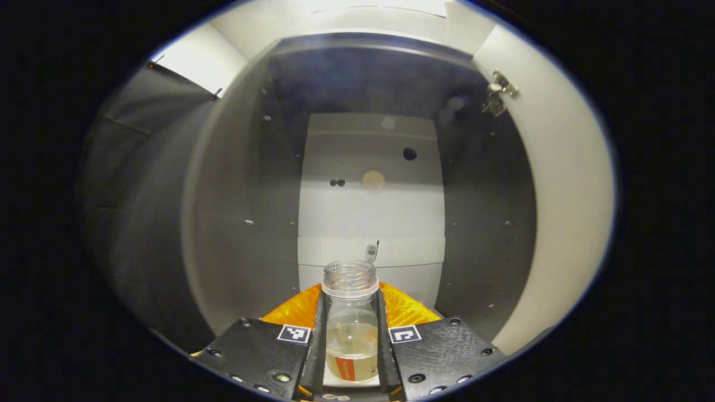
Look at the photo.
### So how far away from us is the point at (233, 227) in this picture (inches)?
5.8 in

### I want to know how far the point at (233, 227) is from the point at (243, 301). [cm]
9.6 cm

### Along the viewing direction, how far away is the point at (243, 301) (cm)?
13.9 cm

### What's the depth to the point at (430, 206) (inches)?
14.7 in

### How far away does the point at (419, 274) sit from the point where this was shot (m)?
0.347 m

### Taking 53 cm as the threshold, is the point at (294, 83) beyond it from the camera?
no

